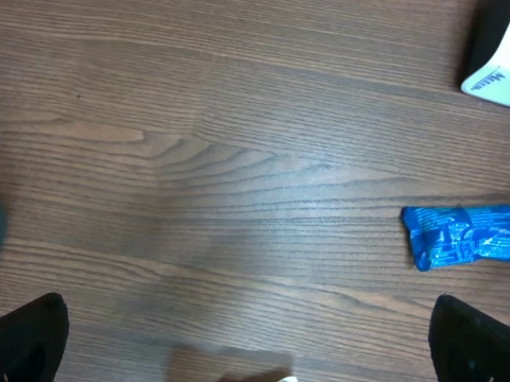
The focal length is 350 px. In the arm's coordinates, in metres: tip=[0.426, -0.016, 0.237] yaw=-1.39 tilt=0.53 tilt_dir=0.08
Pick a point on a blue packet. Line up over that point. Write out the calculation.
Blue packet: at (461, 235)
Where the gripper would land: (229, 245)
Gap right in the image ≈ 0.226 m
Gap up in the image ≈ 0.011 m
Image right, in the arm's axes = (cos(yaw), sin(yaw)) = (cos(-1.39), sin(-1.39)) = (0.180, -0.984)
Image up, in the arm's axes = (-sin(yaw), cos(yaw)) = (0.984, 0.180)
Move = gap right * image right + gap up * image up = 0.226 * (0.180, -0.984) + 0.011 * (0.984, 0.180) = (0.052, -0.220) m
Target = tip + move = (0.426, -0.016) + (0.052, -0.220) = (0.478, -0.236) m
Distance to move = sqrt(0.052^2 + (-0.220)^2) = 0.226 m
Lined up to begin with (within 0.02 m)? 0.226 >= 0.02, so no
